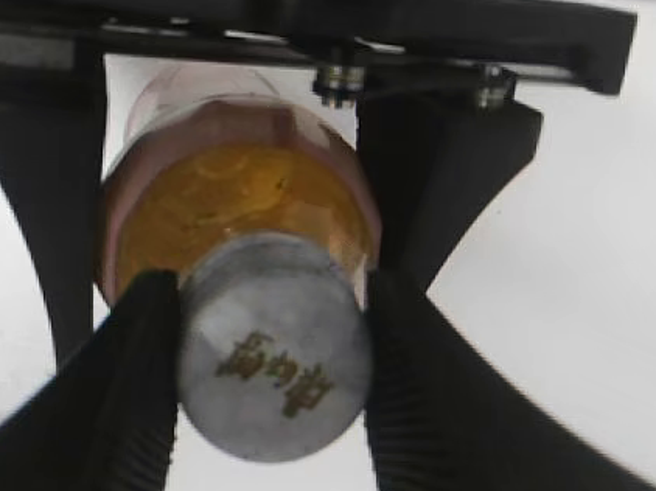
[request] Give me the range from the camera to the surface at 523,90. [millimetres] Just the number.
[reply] 340
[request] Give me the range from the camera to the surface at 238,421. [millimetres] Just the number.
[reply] 104
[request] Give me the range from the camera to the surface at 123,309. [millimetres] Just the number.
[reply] 104
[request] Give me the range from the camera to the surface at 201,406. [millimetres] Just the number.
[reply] 103
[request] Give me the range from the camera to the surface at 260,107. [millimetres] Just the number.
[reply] 146
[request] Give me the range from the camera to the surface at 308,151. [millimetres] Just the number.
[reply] 138
